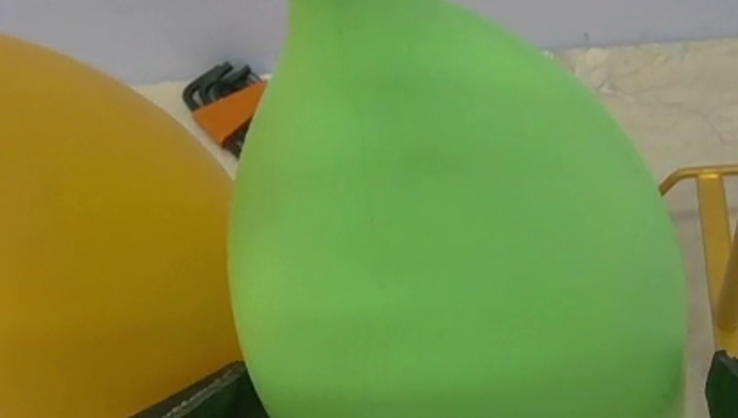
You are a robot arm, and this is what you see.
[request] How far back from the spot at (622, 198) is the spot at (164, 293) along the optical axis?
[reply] Something like 2.5 cm.
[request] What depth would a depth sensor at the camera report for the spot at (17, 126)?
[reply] The spot at (17, 126) sits about 12.1 cm away.
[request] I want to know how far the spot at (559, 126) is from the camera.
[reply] Somewhere near 10.3 cm.
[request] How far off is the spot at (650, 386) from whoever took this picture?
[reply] 11.4 cm, roughly.
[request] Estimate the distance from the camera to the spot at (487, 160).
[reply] The depth is 9.9 cm.
